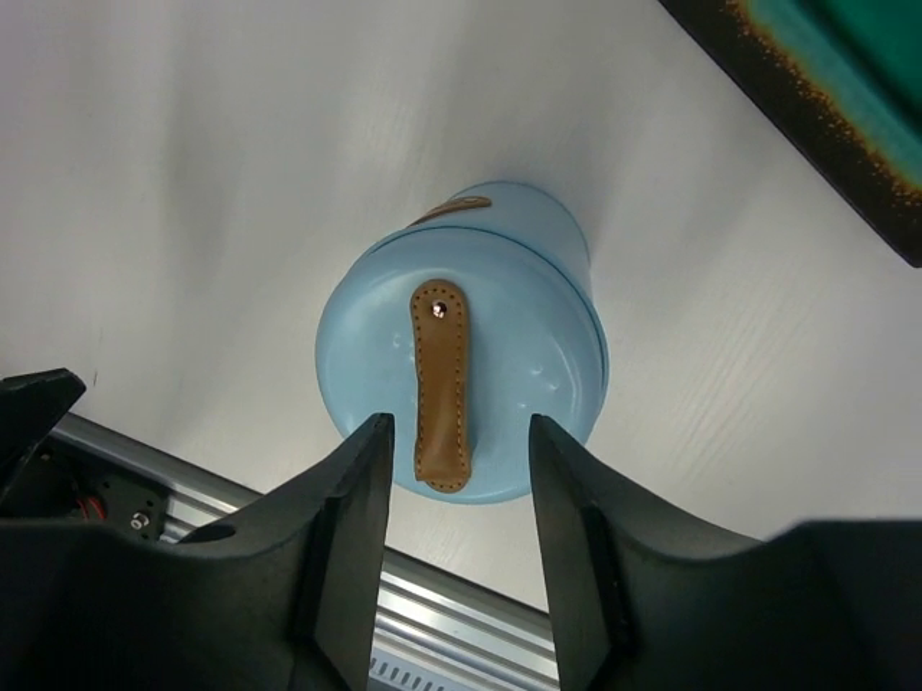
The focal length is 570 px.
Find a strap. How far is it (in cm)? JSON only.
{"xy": [437, 303], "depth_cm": 18.3}
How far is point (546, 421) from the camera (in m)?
0.14
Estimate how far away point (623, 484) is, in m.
0.10
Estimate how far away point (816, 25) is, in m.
0.27
